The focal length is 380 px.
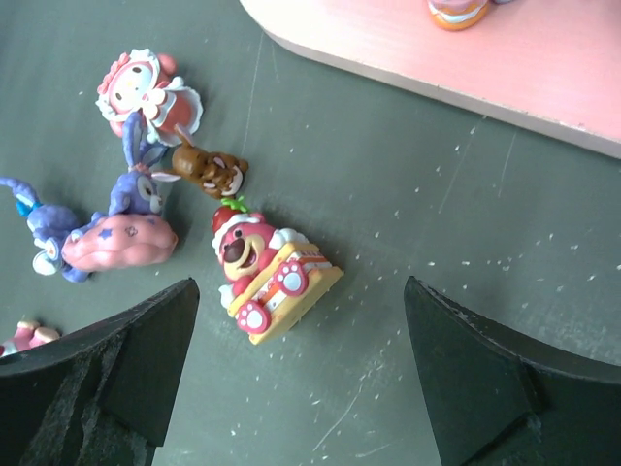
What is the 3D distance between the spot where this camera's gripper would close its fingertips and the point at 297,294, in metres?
0.02

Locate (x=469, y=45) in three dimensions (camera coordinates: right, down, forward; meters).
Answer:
(0.068, -0.082, 0.162)

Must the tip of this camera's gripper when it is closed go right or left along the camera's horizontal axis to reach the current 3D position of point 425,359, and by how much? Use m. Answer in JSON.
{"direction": "right", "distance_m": 0.041}

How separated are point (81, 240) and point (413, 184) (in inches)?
7.01

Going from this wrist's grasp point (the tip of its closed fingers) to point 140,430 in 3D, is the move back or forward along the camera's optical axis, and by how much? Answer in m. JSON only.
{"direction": "back", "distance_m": 0.051}

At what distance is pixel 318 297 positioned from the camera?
20.0cm

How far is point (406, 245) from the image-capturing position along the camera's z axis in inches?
7.59

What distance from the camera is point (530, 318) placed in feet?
0.55

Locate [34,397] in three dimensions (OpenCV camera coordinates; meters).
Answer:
(-0.044, 0.026, 0.060)

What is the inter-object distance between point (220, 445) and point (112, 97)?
22.1cm

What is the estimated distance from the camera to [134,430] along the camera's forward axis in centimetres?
9.5

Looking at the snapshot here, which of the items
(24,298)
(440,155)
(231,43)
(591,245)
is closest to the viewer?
(591,245)

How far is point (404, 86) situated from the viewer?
0.606 feet

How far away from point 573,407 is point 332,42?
18.3cm

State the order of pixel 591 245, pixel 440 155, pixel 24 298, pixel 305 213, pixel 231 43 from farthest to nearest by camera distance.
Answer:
pixel 24 298
pixel 231 43
pixel 305 213
pixel 440 155
pixel 591 245

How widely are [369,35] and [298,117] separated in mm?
62

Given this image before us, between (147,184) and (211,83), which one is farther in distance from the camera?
(211,83)

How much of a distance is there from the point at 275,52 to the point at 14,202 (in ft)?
0.86

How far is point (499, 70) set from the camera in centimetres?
15.7

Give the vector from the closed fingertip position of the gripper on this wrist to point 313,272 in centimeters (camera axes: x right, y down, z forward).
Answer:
(0.5, -0.4, 2.2)

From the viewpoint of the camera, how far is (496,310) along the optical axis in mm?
174

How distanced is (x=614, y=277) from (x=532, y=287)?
31 mm

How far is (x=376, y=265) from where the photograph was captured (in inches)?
7.77

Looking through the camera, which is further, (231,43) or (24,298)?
(24,298)

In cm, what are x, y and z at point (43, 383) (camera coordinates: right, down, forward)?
(-4.4, 2.4, 6.2)

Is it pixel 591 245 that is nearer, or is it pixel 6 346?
pixel 591 245

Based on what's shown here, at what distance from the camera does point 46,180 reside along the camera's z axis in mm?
309
